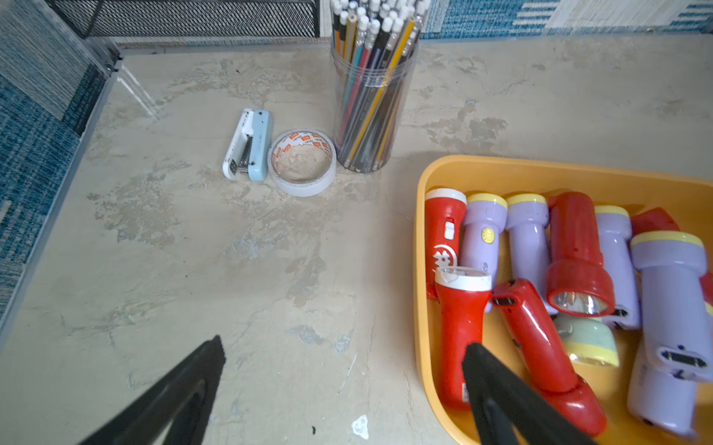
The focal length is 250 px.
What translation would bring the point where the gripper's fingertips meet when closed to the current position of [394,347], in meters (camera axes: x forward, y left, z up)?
(0.170, -0.051, -0.081)

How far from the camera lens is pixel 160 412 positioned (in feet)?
0.21

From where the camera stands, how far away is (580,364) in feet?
0.86

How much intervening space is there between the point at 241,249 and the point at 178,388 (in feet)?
0.81

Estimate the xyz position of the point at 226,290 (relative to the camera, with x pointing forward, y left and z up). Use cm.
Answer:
(28.6, 13.7, -8.0)

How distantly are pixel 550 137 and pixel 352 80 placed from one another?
1.107 ft

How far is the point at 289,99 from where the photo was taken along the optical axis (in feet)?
1.32

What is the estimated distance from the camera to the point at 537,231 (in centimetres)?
27.6

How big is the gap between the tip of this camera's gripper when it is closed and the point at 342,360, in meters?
0.19

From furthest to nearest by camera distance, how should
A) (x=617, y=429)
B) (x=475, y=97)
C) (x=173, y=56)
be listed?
(x=173, y=56) → (x=475, y=97) → (x=617, y=429)

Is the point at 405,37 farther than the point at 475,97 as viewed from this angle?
No

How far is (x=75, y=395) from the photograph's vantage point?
24.6 centimetres

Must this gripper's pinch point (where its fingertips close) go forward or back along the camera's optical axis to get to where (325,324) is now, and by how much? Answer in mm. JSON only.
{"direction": "forward", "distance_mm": 178}

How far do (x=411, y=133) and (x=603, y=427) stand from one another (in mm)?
348

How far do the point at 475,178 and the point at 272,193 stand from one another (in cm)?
25.3

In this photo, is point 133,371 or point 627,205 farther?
point 627,205

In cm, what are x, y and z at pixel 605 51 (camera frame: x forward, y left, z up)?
(45.5, -47.5, 28.2)

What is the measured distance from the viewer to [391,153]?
0.36m

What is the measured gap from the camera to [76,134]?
0.43 metres

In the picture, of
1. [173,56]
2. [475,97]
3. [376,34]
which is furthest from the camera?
[173,56]

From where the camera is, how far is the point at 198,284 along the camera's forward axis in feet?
0.94

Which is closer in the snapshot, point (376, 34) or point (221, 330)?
point (376, 34)

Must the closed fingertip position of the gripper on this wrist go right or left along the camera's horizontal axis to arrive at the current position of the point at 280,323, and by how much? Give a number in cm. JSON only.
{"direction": "left", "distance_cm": 7.2}

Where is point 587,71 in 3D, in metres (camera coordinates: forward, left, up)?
(0.433, -0.421, 0.236)

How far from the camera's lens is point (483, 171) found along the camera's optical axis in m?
0.28

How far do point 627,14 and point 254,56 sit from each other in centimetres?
73.1

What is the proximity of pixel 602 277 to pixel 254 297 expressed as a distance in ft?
1.12
